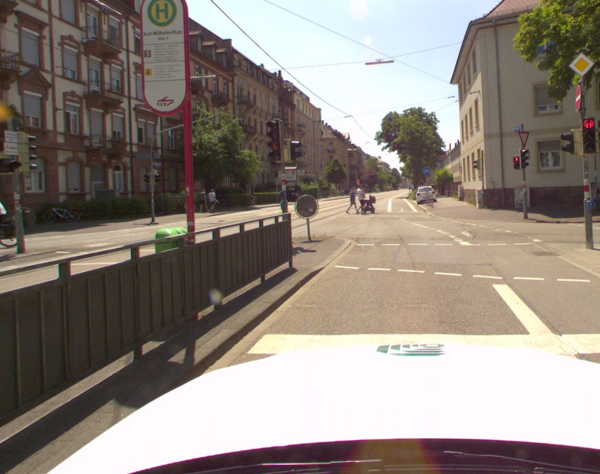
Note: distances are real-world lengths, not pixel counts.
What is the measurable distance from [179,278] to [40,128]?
28.4 meters

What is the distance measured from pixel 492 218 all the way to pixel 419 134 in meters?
34.0

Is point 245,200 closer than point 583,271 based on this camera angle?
No

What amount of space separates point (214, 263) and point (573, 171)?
1995 cm

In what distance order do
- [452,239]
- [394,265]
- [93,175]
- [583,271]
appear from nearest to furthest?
[583,271] → [394,265] → [452,239] → [93,175]

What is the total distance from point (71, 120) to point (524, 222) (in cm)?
2960

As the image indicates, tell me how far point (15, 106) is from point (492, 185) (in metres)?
26.8

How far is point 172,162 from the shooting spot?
41515mm

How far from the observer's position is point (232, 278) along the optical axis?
19.2ft

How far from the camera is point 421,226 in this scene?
606 inches

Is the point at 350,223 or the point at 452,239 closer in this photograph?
the point at 452,239

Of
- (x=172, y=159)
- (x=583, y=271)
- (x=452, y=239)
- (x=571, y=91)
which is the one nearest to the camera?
(x=583, y=271)

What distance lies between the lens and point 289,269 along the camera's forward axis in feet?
25.5

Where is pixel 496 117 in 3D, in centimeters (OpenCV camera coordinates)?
(1063, -634, 2041)

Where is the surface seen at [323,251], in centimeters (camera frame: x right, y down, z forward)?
(64, 34, 1020)

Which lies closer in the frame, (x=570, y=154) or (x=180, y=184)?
(x=570, y=154)

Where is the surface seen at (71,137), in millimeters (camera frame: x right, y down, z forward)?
(-14124, -6584, 30944)

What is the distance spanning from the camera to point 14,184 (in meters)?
27.4

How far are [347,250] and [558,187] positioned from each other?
1504cm

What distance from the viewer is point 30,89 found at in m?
27.9

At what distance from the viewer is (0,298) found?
2.91 m

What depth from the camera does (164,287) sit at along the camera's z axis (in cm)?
446

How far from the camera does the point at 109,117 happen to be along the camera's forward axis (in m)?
34.0
